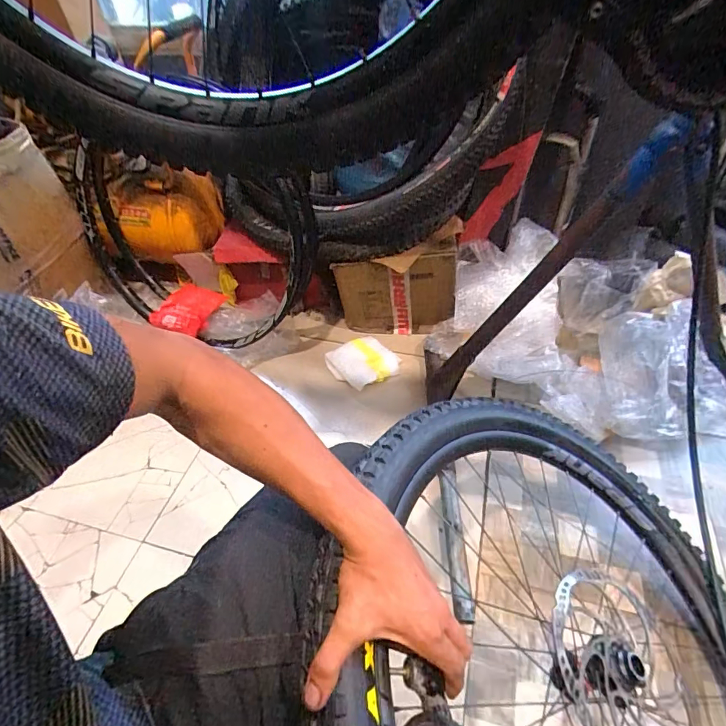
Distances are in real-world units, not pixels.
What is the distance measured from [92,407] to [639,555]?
84.4 centimetres

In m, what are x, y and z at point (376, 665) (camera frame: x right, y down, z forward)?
(0.012, 0.254, 0.377)

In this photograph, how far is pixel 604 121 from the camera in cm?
101.7

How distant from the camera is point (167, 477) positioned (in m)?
0.929

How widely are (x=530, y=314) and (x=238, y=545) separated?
94.3cm

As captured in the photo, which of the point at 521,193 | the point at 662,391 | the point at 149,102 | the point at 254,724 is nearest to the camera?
the point at 254,724

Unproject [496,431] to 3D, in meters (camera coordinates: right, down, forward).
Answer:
(0.196, 0.099, 0.655)

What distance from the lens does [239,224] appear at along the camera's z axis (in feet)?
3.815

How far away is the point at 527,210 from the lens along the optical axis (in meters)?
1.268

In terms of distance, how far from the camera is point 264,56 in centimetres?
126.0

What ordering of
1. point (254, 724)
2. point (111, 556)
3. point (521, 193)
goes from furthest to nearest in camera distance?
point (521, 193) → point (111, 556) → point (254, 724)

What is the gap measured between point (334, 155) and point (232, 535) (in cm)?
42.5

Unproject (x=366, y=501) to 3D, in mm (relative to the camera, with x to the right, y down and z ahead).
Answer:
(3, 124, 402)

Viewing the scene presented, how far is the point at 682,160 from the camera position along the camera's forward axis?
0.685 meters

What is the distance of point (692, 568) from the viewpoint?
68.9 centimetres

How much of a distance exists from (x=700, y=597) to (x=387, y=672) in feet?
1.850

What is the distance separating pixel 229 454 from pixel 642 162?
0.715 metres

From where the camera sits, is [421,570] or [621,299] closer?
[421,570]

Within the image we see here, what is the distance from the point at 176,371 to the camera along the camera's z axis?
1.199 feet

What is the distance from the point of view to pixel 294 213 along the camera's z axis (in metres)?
1.034

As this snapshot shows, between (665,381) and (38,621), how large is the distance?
1025 millimetres

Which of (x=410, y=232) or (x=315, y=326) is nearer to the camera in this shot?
(x=410, y=232)

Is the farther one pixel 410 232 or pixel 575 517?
pixel 410 232
